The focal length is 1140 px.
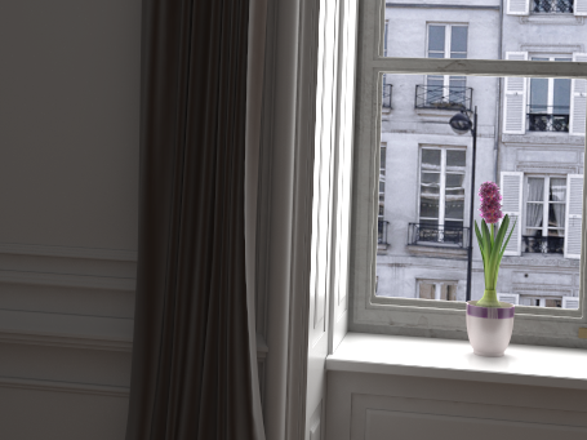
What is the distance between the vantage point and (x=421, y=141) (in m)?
6.15

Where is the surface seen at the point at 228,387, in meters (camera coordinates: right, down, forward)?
(-0.15, 0.38, 2.64)

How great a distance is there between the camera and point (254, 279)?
2.75 meters

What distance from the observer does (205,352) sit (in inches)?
105

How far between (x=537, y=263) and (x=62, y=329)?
12.5 ft

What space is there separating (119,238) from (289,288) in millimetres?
445

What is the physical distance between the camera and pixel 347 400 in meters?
3.10

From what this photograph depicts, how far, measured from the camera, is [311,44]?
2.67m

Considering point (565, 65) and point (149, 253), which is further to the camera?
point (565, 65)

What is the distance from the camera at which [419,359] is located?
10.1ft

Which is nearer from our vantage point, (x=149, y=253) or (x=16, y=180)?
(x=149, y=253)

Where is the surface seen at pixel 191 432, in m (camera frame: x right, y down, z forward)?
(-0.24, 0.49, 2.69)

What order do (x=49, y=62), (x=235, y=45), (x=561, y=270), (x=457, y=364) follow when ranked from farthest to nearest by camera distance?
1. (x=561, y=270)
2. (x=457, y=364)
3. (x=49, y=62)
4. (x=235, y=45)

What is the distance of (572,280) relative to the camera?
6.13 metres

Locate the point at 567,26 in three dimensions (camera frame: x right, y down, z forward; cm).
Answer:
(145, -103, 601)

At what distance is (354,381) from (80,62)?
111 centimetres

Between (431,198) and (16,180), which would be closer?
(16,180)

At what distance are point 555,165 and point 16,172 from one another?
3862 millimetres

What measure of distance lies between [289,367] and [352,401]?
0.43m

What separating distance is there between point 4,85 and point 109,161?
1.09 ft

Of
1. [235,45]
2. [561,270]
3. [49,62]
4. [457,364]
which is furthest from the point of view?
[561,270]

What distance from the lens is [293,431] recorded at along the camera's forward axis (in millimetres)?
2760

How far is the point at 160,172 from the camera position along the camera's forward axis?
2.66 meters
